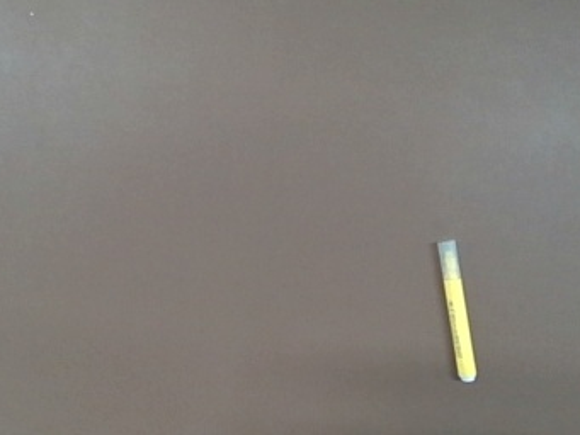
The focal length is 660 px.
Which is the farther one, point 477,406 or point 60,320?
point 477,406

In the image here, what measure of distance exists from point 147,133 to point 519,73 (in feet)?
1.081

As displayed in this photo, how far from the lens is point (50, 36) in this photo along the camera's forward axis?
22.05 inches

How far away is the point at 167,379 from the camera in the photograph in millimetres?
589

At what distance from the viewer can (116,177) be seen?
57.3 centimetres

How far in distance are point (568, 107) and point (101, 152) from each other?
41.4cm

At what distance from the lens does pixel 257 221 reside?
1.936ft

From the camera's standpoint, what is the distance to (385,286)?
60.7 cm

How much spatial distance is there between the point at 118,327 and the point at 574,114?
44.8 cm

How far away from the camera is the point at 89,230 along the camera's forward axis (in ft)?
1.879

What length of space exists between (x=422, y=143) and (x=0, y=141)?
37.1 centimetres

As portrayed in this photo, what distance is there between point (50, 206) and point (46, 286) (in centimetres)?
7.2

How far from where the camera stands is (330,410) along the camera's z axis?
1.996 feet

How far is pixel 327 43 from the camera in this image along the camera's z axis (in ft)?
1.928

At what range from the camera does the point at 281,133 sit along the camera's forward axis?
0.588 metres

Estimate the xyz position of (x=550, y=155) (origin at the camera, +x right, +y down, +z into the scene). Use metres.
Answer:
(0.229, -0.054, 0.616)

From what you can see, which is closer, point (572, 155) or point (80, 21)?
point (80, 21)

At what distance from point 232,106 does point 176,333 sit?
20.9 centimetres

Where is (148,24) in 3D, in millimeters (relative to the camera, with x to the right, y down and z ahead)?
(-122, -165, 569)

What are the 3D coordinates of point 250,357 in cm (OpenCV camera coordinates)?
(-3.6, 12.9, 59.7)

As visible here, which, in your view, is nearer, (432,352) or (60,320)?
(60,320)
